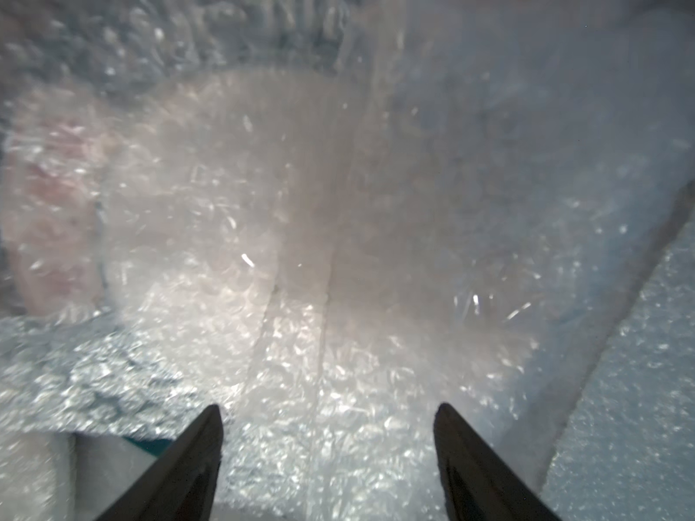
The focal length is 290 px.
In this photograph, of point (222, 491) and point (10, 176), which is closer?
point (10, 176)

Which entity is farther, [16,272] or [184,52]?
[16,272]

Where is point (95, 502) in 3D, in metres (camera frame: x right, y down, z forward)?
(-0.166, 0.149, 0.184)

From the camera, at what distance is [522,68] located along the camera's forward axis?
0.112 m

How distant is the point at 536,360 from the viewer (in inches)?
6.34

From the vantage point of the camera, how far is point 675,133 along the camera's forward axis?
0.124m

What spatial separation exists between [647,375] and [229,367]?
219mm

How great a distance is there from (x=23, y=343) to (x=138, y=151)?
0.116 meters

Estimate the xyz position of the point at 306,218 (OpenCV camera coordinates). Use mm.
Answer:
(-18, -17, 126)

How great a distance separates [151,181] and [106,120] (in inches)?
0.99

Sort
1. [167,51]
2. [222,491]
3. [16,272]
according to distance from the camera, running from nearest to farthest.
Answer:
[167,51] → [16,272] → [222,491]

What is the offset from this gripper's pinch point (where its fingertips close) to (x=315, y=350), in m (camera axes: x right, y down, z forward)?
(-0.011, -0.006, 0.055)

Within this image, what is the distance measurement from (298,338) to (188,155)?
0.092 metres

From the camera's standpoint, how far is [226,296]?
0.137m

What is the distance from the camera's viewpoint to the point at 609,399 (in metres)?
0.169

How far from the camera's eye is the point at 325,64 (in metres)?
0.107

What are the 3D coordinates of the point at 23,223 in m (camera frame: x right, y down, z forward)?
(-0.139, -0.015, 0.116)

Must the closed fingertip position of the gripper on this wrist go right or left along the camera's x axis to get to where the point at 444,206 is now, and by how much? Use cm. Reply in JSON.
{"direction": "right", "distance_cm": 4.7}

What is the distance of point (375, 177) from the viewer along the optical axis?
122 millimetres

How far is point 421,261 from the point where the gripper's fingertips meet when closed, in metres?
0.075

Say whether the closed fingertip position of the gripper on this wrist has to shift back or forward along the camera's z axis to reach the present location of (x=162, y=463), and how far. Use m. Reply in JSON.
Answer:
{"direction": "back", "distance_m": 0.027}

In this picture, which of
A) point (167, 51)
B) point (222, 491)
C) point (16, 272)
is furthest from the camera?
point (222, 491)

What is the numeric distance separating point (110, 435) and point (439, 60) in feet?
0.803

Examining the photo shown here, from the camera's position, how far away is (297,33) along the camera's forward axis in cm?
10.3

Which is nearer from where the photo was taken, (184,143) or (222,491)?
(184,143)

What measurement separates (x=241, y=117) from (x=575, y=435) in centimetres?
23.5

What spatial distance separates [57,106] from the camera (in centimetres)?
10.3
